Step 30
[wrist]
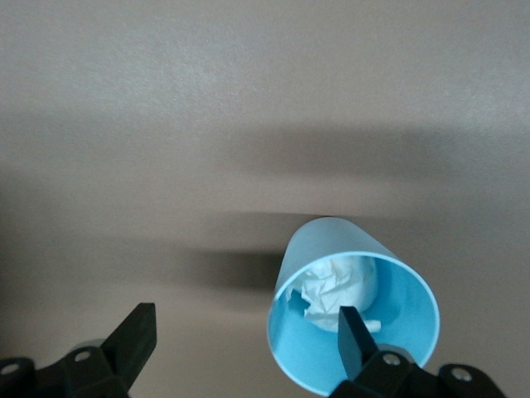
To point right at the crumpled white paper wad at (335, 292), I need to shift 0.050 m right and 0.009 m up.
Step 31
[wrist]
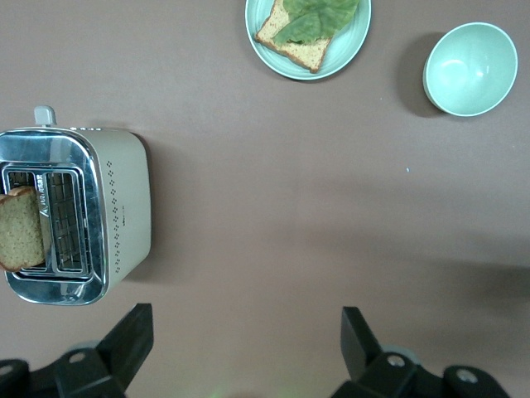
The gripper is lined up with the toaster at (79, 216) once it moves 0.250 m left and 0.020 m up.
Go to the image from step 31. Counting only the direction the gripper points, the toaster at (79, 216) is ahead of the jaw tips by 0.277 m.
